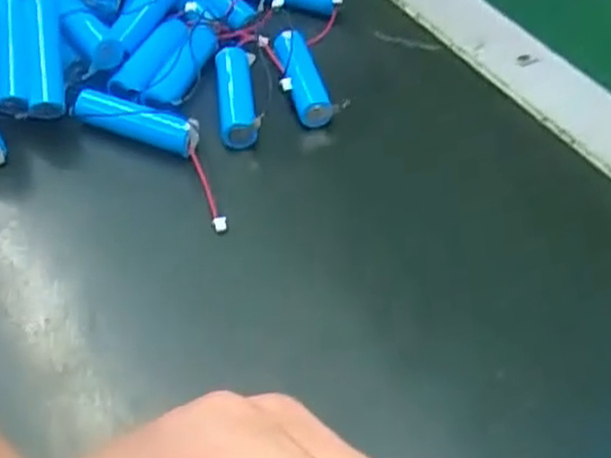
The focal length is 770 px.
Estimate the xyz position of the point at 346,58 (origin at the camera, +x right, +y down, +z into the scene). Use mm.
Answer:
(19, -80, 358)

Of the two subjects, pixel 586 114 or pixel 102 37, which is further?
pixel 586 114

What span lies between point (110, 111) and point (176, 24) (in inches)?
2.20

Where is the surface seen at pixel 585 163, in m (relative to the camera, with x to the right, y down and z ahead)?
(0.115, -0.027, 0.319)

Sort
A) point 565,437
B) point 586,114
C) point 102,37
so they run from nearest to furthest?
point 565,437 → point 102,37 → point 586,114

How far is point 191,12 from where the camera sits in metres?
0.326

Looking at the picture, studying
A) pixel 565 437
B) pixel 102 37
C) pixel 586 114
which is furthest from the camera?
pixel 586 114

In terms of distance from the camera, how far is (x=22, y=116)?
29.8cm

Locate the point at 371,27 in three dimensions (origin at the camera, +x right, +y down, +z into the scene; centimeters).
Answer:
(3.2, -9.8, 37.2)

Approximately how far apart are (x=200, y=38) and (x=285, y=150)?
6.0cm

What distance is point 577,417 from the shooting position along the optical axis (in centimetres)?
24.3

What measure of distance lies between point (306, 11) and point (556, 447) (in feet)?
0.740

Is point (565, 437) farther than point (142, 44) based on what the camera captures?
No

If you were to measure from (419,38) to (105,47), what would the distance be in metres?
0.147

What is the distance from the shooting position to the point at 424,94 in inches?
13.26

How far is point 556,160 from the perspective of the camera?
325mm

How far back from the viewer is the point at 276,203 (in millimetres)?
333

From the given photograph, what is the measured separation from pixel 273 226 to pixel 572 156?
129 millimetres

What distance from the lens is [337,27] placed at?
364 millimetres

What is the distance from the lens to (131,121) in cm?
29.9

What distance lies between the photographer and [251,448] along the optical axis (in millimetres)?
126

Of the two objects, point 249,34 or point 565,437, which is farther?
point 249,34

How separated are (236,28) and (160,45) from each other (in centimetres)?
3.6
